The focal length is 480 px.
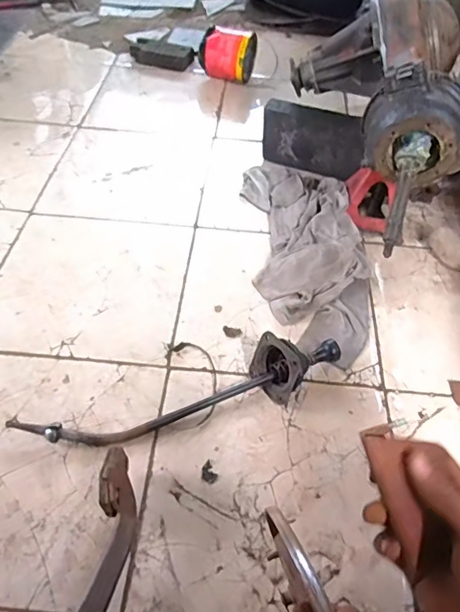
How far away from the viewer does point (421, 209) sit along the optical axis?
4.033ft

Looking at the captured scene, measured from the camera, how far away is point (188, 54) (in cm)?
156.2

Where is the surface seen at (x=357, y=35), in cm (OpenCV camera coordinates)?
(28.3, -59.9, 106.8)

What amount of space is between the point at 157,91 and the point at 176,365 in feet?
3.23

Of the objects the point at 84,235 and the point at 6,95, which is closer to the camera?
the point at 84,235

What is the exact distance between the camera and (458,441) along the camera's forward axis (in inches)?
32.29

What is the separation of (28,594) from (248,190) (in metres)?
0.94

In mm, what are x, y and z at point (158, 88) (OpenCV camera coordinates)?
(-221, -680, 1507)

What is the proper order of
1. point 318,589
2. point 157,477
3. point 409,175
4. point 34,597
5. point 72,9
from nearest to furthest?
point 318,589 → point 34,597 → point 157,477 → point 409,175 → point 72,9

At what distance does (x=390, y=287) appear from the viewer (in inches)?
42.21

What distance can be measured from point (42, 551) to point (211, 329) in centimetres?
46.8

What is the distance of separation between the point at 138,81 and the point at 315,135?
2.114 ft

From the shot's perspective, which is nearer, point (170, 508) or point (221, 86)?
point (170, 508)

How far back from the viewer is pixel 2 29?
5.309 feet

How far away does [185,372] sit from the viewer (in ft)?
2.94

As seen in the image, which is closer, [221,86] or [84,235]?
[84,235]

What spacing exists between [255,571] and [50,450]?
372 millimetres

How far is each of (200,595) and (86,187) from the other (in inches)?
36.76

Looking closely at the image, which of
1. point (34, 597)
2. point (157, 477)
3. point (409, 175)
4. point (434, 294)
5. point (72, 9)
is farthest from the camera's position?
point (72, 9)

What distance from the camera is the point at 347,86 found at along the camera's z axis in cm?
115.9

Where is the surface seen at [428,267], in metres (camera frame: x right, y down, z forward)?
(0.449, -0.088, 1.096)

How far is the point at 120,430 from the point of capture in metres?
0.81

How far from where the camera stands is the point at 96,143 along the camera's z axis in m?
1.31
